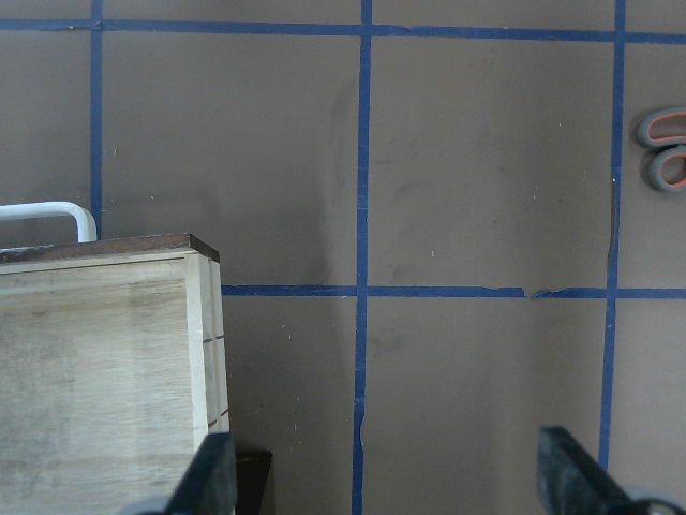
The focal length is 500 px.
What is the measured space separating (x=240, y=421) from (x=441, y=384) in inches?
7.58

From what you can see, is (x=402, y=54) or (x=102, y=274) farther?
(x=402, y=54)

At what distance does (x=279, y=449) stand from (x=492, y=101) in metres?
0.382

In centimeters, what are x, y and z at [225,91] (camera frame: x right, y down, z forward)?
(-10.9, -15.1, 45.5)

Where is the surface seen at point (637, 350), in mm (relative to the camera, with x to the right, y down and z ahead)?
(281, 89, 478)

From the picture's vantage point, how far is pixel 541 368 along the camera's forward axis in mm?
476

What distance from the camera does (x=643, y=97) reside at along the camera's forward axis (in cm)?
46.6

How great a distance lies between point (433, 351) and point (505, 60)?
0.279m

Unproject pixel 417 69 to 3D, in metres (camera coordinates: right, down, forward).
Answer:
(0.067, -0.174, 0.460)

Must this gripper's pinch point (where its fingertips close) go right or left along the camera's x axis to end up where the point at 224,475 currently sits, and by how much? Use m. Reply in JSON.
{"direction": "left", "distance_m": 0.044}

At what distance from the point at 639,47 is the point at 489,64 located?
0.470 ft

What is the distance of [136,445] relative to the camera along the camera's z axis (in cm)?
34.9

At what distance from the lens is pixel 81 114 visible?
452 mm

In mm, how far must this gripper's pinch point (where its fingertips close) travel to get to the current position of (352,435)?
332

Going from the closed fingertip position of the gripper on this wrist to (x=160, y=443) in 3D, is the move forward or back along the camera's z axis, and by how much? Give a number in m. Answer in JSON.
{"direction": "forward", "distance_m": 0.190}

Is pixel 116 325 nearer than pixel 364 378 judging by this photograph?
Yes

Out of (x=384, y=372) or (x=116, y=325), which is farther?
(x=384, y=372)

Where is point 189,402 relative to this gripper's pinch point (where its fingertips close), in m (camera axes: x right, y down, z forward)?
(-0.122, 0.045, 0.194)

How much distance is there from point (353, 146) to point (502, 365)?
0.820 ft

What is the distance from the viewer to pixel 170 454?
1.147 ft

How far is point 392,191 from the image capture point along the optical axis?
1.523 ft

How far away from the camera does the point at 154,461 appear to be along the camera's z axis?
1.144 feet

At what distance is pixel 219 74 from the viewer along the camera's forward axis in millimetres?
454

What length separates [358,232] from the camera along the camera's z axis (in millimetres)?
465

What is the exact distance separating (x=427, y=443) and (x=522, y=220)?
0.230 meters
